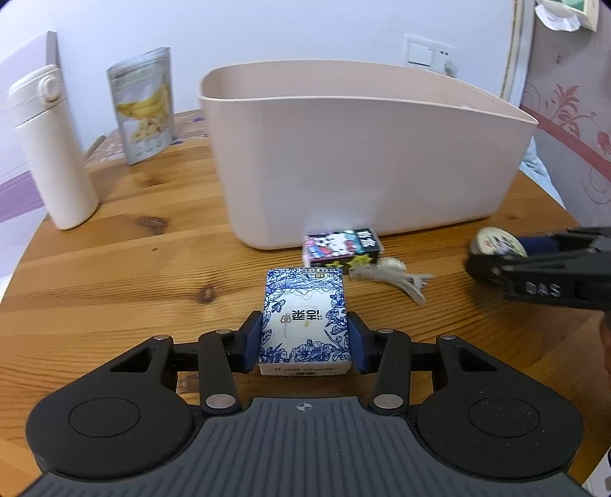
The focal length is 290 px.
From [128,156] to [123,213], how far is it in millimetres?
131

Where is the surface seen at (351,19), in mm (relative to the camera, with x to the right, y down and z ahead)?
(102, -497, 459)

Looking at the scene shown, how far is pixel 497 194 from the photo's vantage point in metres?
0.22

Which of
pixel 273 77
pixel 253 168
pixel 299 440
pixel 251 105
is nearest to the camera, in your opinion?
pixel 299 440

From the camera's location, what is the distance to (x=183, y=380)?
0.452ft

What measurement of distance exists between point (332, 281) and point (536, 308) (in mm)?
182

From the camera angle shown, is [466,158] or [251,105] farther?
[466,158]

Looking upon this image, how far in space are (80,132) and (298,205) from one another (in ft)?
2.06

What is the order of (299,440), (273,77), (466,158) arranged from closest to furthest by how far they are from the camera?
(299,440)
(466,158)
(273,77)

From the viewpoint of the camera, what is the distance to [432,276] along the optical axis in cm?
20.0

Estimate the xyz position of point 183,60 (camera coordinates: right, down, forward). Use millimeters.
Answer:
(-246, -384, 443)

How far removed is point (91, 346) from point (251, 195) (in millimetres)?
155

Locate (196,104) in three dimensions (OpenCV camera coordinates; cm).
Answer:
(-23.1, -31.0, 52.0)

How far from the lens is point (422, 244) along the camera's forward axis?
0.748 feet

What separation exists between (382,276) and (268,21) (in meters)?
0.55

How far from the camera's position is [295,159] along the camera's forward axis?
0.15m

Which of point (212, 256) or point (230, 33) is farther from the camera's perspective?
point (230, 33)

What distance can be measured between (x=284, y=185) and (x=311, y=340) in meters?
0.09

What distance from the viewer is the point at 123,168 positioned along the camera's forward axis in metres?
0.34

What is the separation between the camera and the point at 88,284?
187 mm

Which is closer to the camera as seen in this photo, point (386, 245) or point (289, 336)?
point (289, 336)

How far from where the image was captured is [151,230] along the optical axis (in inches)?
9.33

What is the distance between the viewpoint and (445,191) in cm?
19.9
